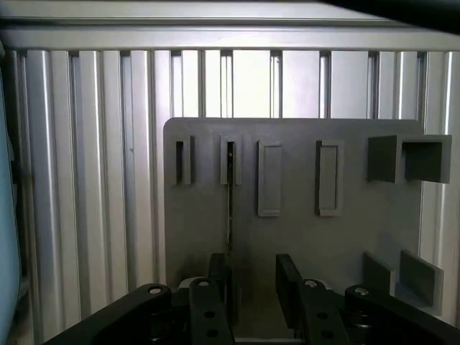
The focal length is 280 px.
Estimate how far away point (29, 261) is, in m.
0.228
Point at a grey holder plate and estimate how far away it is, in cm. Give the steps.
Pixel: (290, 157)
Edge pixels: (165, 227), (418, 229)
Span in the image = sqrt((418 - 165)^2 + (229 - 227)^2) = 253 px
Actual span: about 20.7 cm
Depth = focal length * actual span / span in the image = 280 * 20.7 / 253 = 22.9 cm
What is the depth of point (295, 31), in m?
0.223
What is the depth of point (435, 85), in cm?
23.0
